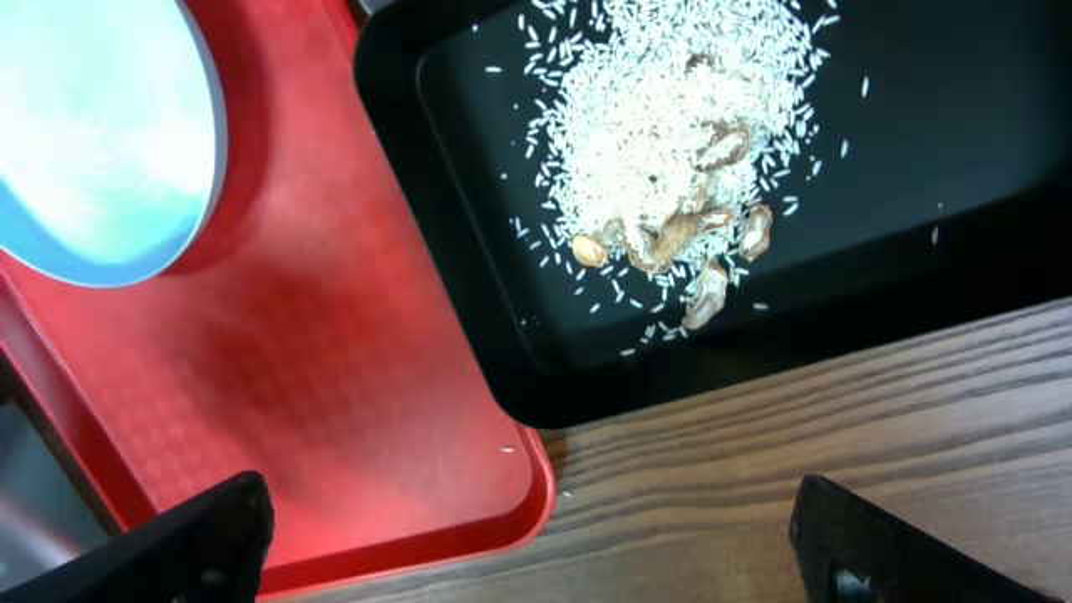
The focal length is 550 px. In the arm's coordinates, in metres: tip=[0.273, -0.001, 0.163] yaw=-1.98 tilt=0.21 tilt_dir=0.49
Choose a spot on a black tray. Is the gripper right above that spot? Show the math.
Black tray: pixel (958, 131)
Where the gripper would land: (593, 271)
Error right in the image ≈ 0.141 m
Error up in the image ≈ 0.064 m
Image right, in the arm's axes = (cos(yaw), sin(yaw)) = (cos(-1.98), sin(-1.98)) = (-0.398, -0.917)
Image up, in the arm's axes = (-sin(yaw), cos(yaw)) = (0.917, -0.398)
Move = error right * image right + error up * image up = 0.141 * (-0.398, -0.917) + 0.064 * (0.917, -0.398) = (0.003, -0.155) m
New position = tip + move = (0.273, -0.001) + (0.003, -0.155) = (0.276, -0.156) m
Distance to move = sqrt(0.003^2 + (-0.155)^2) = 0.155 m
Lined up (within 0.02 m)? 0.155 >= 0.02, so no
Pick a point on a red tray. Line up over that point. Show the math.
Red tray: pixel (277, 362)
Where the gripper would land: (593, 271)
Error right in the image ≈ -0.177 m
Error up in the image ≈ -0.064 m
Image right, in the arm's axes = (cos(yaw), sin(yaw)) = (cos(-1.98), sin(-1.98)) = (-0.398, -0.917)
Image up, in the arm's axes = (-sin(yaw), cos(yaw)) = (0.917, -0.398)
Move = error right * image right + error up * image up = -0.177 * (-0.398, -0.917) + (-0.064) * (0.917, -0.398) = (0.012, 0.188) m
New position = tip + move = (0.273, -0.001) + (0.012, 0.188) = (0.285, 0.187) m
Distance to move = sqrt(0.012^2 + 0.188^2) = 0.188 m
Lined up before moving (within 0.02 m)? 0.188 >= 0.02, so no
